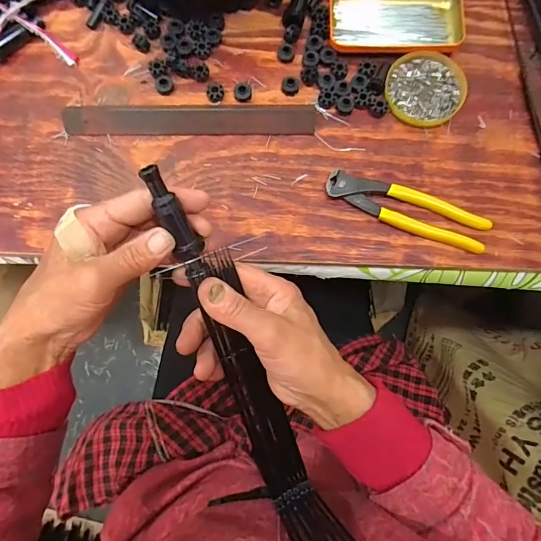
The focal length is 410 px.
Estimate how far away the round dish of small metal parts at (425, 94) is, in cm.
43.8
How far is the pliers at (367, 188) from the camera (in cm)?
41.0
